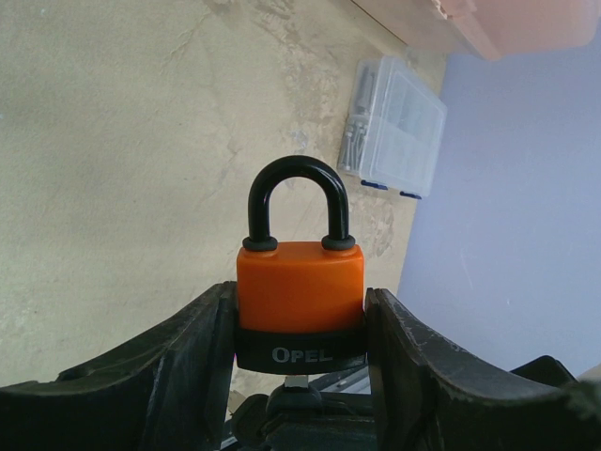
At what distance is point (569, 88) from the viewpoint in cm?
59.9

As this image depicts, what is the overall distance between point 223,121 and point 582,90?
1.887 ft

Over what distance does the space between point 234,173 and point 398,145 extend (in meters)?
0.23

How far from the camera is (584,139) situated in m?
0.58

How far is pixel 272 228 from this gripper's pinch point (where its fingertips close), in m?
0.25

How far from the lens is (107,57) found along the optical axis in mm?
241

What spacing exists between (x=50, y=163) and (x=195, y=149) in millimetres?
98

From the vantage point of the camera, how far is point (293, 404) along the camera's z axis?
0.15m

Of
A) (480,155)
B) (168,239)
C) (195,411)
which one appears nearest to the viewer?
(195,411)

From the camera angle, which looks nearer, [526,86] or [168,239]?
[168,239]

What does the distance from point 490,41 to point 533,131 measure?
0.877 ft

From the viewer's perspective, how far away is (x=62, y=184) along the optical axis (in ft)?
0.78

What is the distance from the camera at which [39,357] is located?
0.808 feet

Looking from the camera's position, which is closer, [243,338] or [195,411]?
[195,411]

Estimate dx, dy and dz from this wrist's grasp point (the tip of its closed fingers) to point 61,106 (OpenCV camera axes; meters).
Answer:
(-0.132, -0.090, 0.079)

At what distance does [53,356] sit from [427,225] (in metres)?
0.60

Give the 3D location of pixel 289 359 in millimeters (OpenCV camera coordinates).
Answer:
(-3, 42, 126)

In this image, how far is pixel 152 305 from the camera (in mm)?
301

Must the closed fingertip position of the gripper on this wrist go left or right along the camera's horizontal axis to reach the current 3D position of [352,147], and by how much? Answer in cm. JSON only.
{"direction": "right", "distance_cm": 5.7}

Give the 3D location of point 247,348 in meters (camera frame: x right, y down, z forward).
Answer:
(-0.017, 0.039, 0.128)

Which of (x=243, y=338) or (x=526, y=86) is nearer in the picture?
(x=243, y=338)

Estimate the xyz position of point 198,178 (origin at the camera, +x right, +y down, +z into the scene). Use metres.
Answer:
(-0.076, -0.035, 0.310)

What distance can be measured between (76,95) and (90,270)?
0.343ft

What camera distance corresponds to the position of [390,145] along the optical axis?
0.46 metres

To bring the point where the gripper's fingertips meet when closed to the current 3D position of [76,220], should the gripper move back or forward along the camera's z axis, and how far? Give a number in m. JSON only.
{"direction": "forward", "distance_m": 0.098}

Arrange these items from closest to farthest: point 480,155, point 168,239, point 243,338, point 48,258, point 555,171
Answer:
point 243,338
point 48,258
point 168,239
point 555,171
point 480,155

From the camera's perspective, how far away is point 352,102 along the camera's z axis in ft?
1.47
